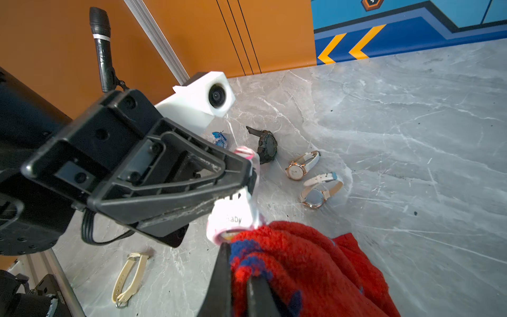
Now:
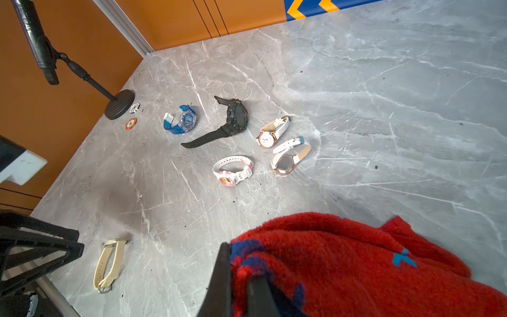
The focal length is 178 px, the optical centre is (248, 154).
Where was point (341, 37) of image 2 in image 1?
[372, 82]
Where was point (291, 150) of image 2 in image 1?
[321, 185]
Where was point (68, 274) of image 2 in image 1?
[88, 282]
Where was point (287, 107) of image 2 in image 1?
[317, 143]
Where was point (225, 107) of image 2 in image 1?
[256, 137]
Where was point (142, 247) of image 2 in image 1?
[163, 265]
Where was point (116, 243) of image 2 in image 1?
[139, 257]
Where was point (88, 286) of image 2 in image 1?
[106, 298]
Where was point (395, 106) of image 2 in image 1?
[433, 151]
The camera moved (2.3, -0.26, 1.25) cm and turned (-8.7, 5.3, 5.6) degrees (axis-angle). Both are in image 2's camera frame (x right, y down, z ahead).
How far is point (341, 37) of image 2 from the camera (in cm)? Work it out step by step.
Same point in image 1: (372, 82)
Lens distortion: small, but non-square pixels can throw off triangulation
Depth by eye ≈ 37.6 cm
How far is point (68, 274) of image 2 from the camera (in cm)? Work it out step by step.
Same point in image 1: (88, 282)
Lens distortion: small, but non-square pixels can throw off triangulation
Depth by eye ≈ 35.1 cm
